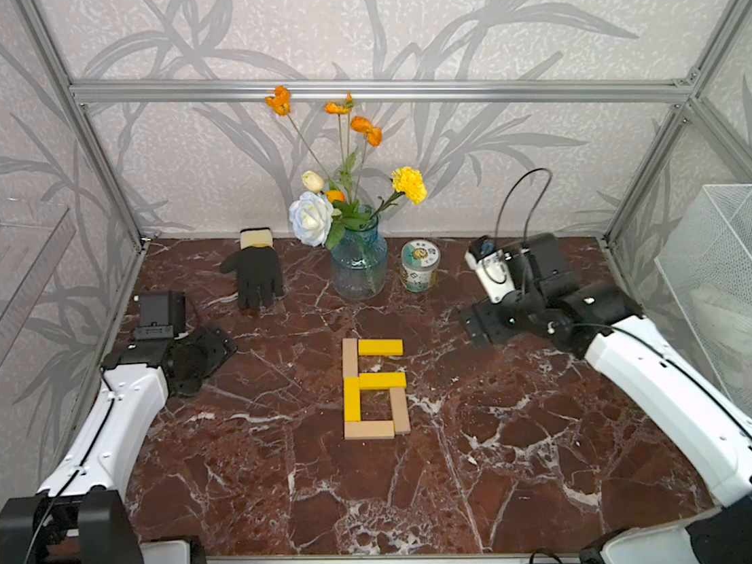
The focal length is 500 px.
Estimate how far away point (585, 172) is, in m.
1.14
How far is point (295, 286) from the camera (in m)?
1.14
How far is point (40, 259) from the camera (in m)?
0.71
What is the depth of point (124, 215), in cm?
119.2
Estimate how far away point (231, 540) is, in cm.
80.1
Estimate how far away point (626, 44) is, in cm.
92.2
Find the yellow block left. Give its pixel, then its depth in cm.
(352, 386), 96.6 cm
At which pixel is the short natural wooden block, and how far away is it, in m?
(349, 346), 1.020 m
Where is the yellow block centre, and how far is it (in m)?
(369, 380), 0.980 m
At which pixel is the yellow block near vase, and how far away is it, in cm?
(365, 348), 102.2 cm
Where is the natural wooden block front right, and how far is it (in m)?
(399, 416), 0.925 m
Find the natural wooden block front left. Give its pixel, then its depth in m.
(382, 430), 0.912 m
